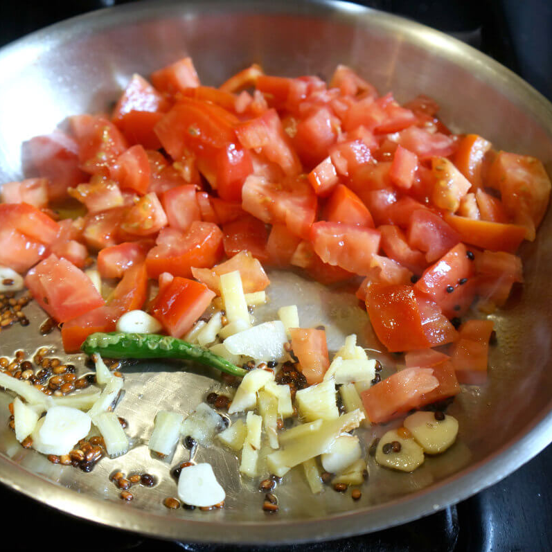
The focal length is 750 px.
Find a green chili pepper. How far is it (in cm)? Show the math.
Position in the image: (155, 350)
Opposite edges: (85, 340), (246, 372)
Span in pixels = √((246 - 85)² + (372 - 340)²) = 164 px
Actual span ≈ 5.1 cm
Distance from the camera = focal length × actual span / span in pixels = 750 × 5.1 / 164 = 23.3 cm
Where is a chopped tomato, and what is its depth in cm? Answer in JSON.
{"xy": [13, 233], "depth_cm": 25.3}
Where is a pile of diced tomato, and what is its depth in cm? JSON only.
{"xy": [267, 203], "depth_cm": 25.6}
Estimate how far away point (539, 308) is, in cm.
24.3
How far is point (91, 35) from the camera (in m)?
0.29
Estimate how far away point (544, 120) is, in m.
0.26
